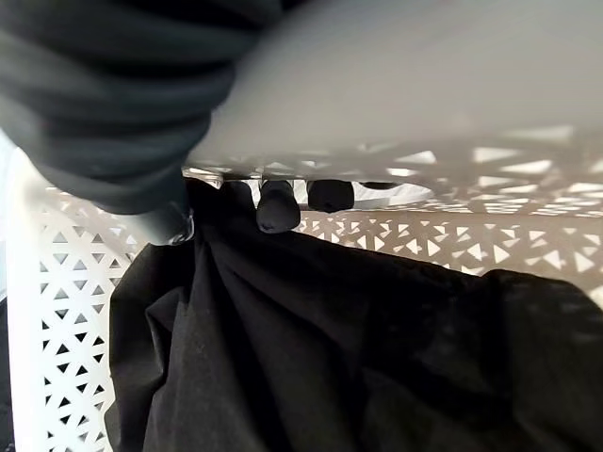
- checking depth order, the spot at pixel [588, 147] or the spot at pixel [372, 174] nearer the camera?
- the spot at pixel [588, 147]
- Let me check the distance from the spot at pixel [583, 272] to the spot at pixel [372, 174].
- approximately 0.117m
- Pick the farther one: the spot at pixel [593, 405] or the spot at pixel [583, 272].
- the spot at pixel [583, 272]
- The spot at pixel [408, 169] nearer to the lens than the spot at pixel [434, 121]? Return a boolean.
- false
- distance camera the spot at pixel [347, 142]
- approximately 0.071m
- The spot at pixel [593, 405] is how far from the spot at pixel [347, 142]?
- approximately 0.084m
- For the log: distance between the spot at pixel [588, 147] and the spot at pixel [434, 121]?
- approximately 0.035m
